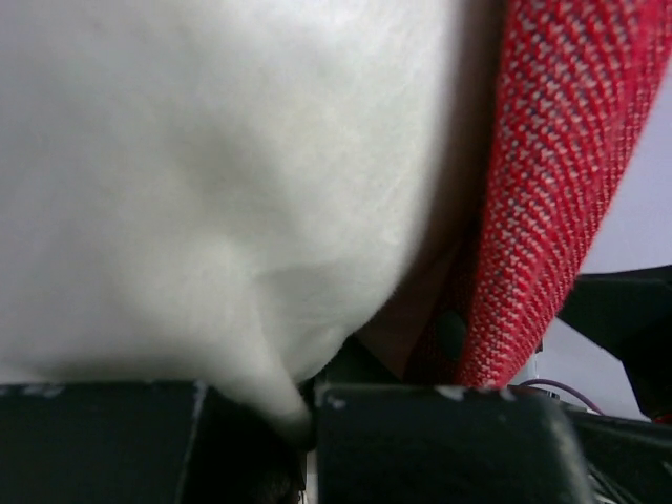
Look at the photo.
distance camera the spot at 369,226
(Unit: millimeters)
It's 66 mm away.

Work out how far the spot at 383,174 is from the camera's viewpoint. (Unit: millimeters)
Roughly 64 mm from the viewpoint.

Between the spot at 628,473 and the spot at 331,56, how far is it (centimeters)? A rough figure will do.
18 cm

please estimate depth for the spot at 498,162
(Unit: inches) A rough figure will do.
The camera is 3 in from the spot at 498,162.

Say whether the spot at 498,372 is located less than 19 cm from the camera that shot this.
Yes.

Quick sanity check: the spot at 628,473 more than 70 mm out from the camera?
Yes.

